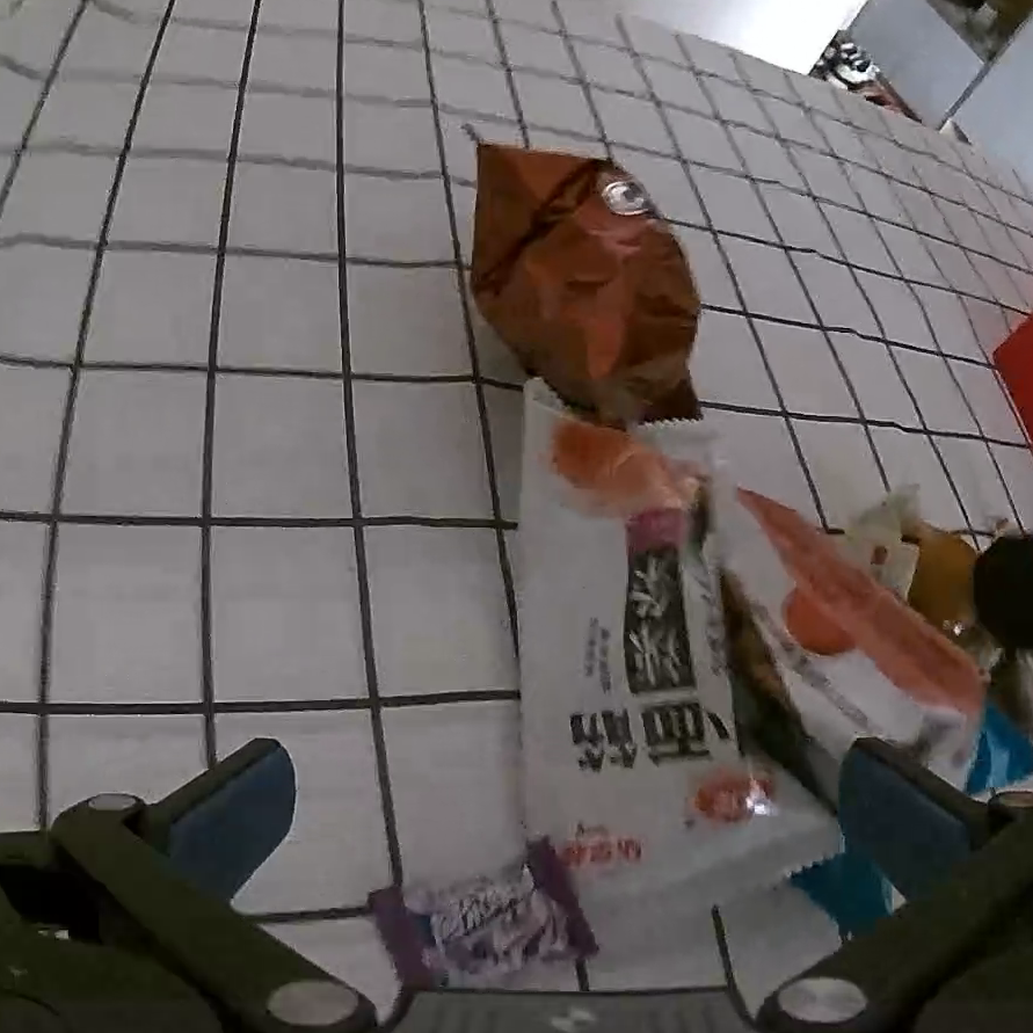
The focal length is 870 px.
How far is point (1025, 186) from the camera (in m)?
0.553
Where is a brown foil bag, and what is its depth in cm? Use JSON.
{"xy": [584, 276], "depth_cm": 21.0}
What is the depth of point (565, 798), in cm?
18.3
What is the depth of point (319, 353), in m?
0.232
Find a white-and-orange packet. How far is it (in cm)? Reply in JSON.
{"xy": [857, 638], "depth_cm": 16.5}
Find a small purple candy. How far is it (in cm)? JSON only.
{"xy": [480, 916], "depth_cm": 17.0}
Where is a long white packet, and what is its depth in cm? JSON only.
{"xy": [637, 673], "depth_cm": 17.7}
